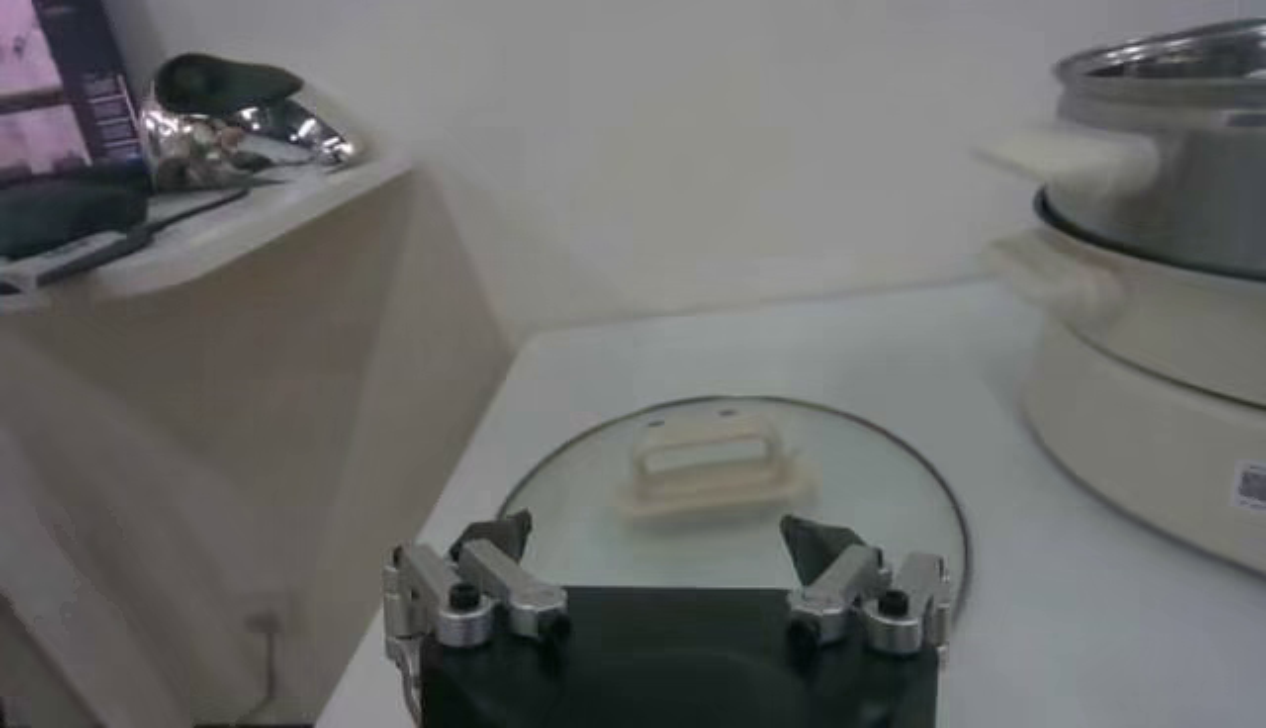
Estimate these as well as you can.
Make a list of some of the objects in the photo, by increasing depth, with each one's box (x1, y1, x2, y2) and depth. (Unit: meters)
1. shiny silver object: [1046, 20, 1266, 279], 0.249 m
2. white electric steamer pot: [983, 22, 1266, 572], 0.279 m
3. glass pot lid: [502, 398, 971, 601], 0.370 m
4. shiny silver object: [140, 85, 364, 192], 0.560 m

